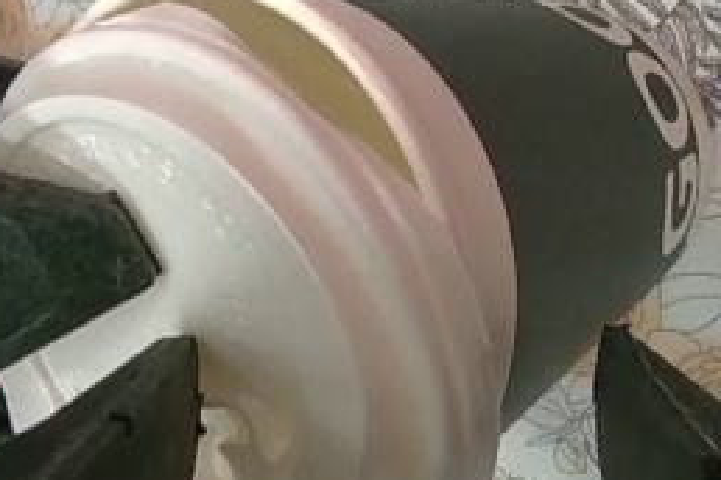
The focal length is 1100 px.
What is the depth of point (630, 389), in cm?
12.9
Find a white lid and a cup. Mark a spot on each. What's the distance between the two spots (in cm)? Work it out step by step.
White lid: at (356, 375), depth ≈ 12.4 cm
Cup: at (398, 202), depth ≈ 12.7 cm
Difference in the image plane ≈ 2.0 cm
Depth difference = 12.7 - 12.4 = 0.3 cm
Total distance = √(difference in the image plane² + depth difference²) = √(2.0² + 0.3²) = 2.0 cm
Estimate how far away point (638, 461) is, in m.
0.123
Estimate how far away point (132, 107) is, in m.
0.131
